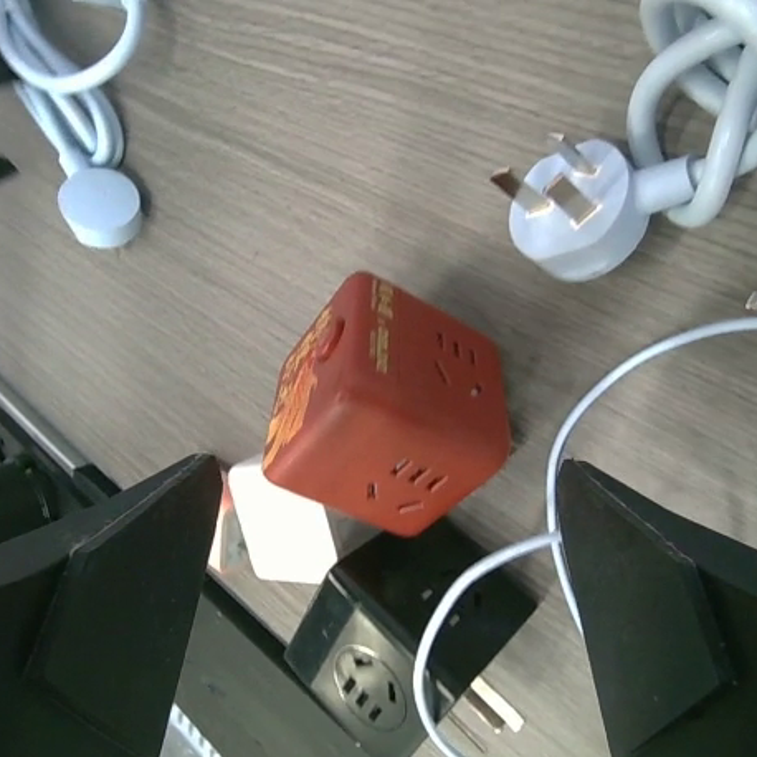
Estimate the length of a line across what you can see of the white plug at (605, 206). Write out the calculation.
Real span ≈ 3.7 cm
Opposite edges: (559, 136), (634, 250)
Span in the image = √((634 − 559)² + (250 − 136)²) = 136 px
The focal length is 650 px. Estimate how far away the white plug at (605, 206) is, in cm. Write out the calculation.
Distance from the camera = focal length × real span ÷ span in the image = 650 × 3.7 ÷ 136 = 17.7 cm
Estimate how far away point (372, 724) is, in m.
0.221
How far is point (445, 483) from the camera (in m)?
0.192
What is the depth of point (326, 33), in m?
0.236
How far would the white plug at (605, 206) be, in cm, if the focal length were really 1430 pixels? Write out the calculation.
Distance from the camera = focal length × real span ÷ span in the image = 1430 × 3.7 ÷ 136 = 38.9 cm
